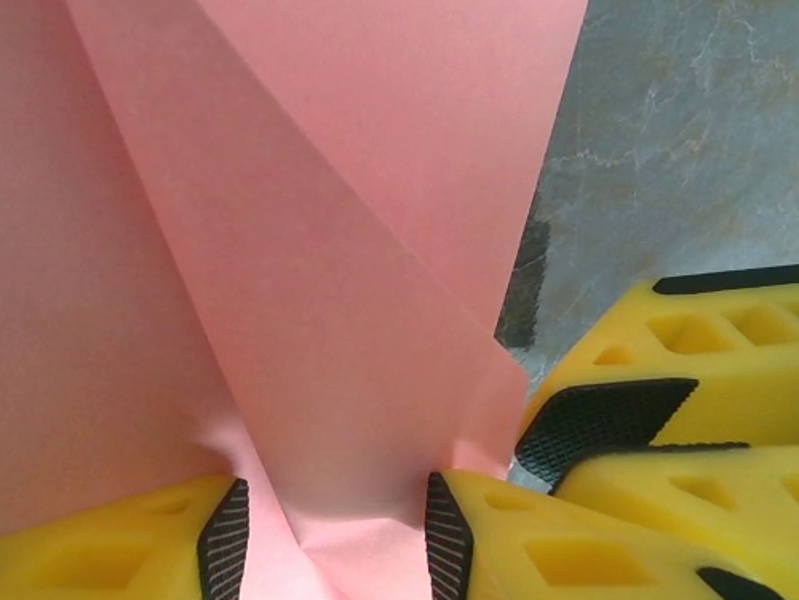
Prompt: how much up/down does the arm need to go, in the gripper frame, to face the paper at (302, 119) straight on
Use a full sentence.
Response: The gripper's vertical error to the paper at (302, 119), expressed in its own frame, is 5.5 cm up.

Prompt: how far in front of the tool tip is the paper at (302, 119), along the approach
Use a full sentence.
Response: Along the gripper's pointing direction, the paper at (302, 119) lies ahead of the fingertips by 0.6 cm.

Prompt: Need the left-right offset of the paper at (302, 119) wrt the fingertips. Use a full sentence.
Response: Centering the tool tip on the paper at (302, 119) calls for a sideways translation of 0.4 cm to the left.

